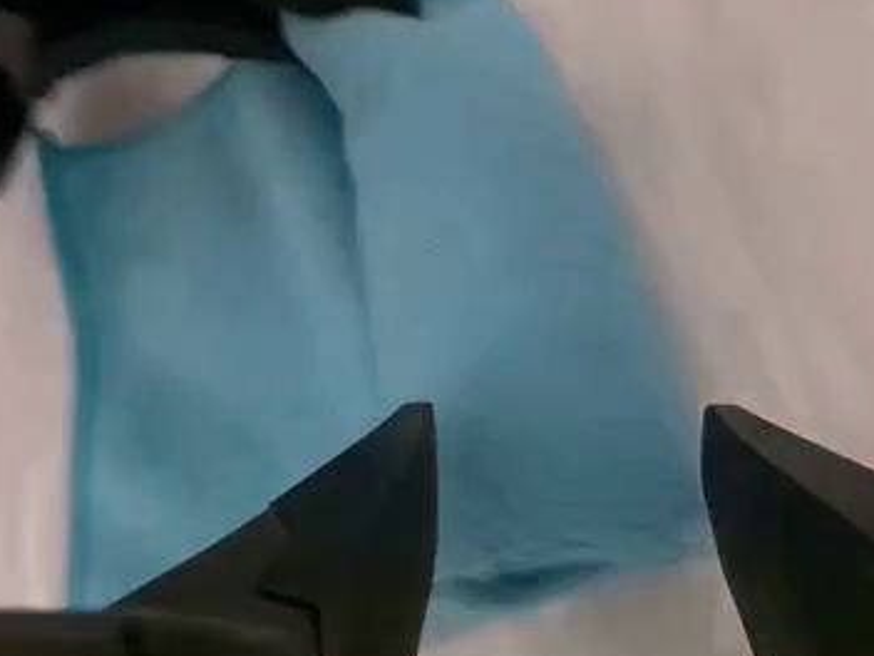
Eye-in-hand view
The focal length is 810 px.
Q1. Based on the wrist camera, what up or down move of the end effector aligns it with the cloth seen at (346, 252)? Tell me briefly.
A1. 0.7 centimetres up in the wrist view.

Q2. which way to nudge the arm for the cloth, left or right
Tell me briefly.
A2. Hmm, left.

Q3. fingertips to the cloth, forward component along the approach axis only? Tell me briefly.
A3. The cloth: 7.7 centimetres.

